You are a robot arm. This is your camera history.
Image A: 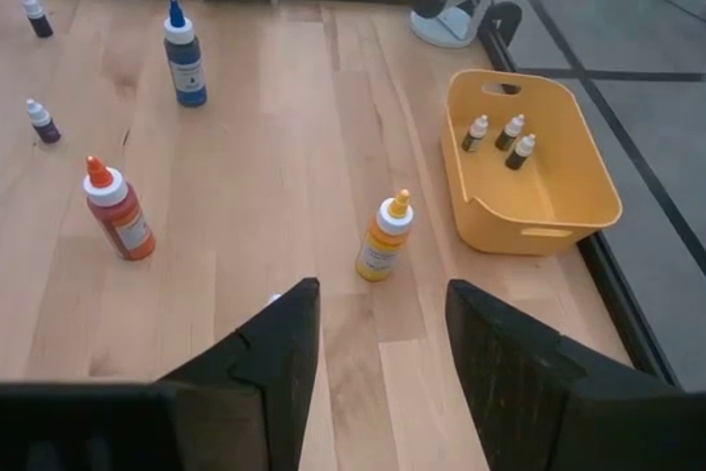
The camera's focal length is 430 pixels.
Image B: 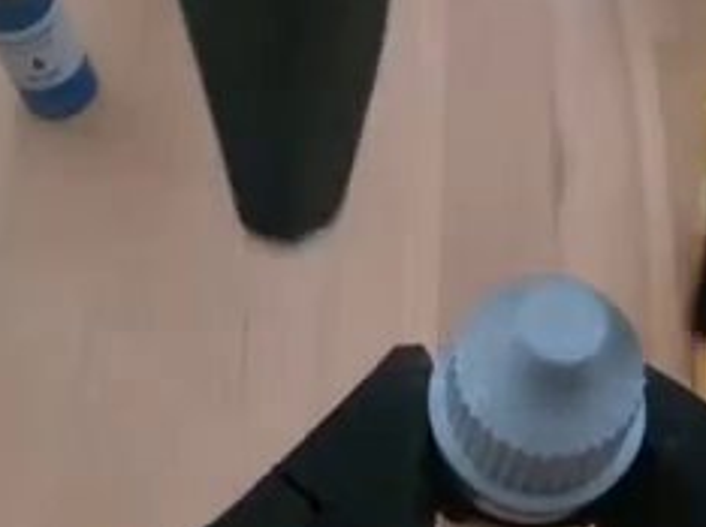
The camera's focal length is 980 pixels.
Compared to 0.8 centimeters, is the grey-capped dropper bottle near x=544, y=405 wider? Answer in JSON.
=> {"answer": true}
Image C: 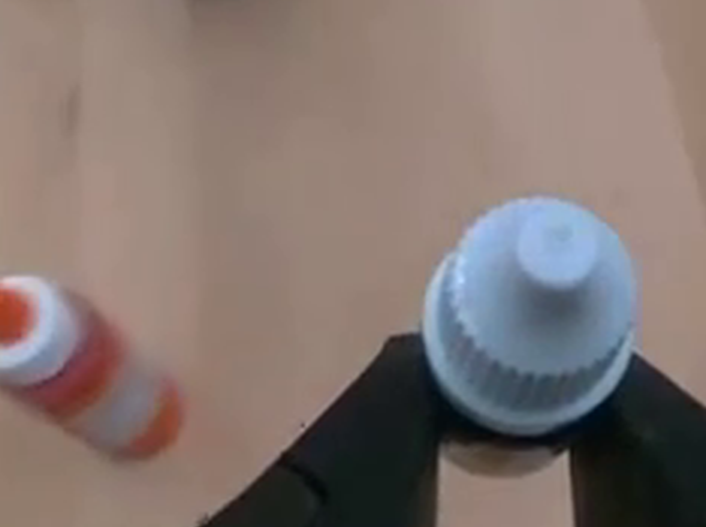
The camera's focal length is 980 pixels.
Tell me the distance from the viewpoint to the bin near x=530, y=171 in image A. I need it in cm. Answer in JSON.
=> {"answer_cm": 51}
